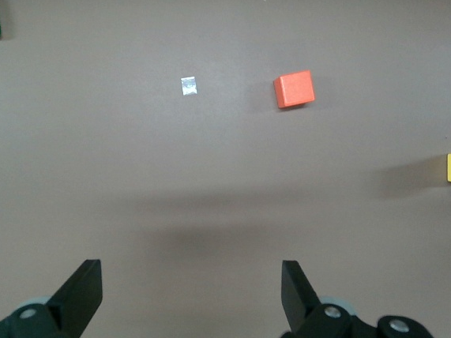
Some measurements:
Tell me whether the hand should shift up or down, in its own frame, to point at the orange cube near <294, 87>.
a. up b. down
a.
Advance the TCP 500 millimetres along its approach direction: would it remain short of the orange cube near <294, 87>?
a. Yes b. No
b.
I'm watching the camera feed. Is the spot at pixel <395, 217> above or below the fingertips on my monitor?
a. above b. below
a.
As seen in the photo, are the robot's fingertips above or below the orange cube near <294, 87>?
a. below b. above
a.
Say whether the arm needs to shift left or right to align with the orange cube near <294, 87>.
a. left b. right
b.
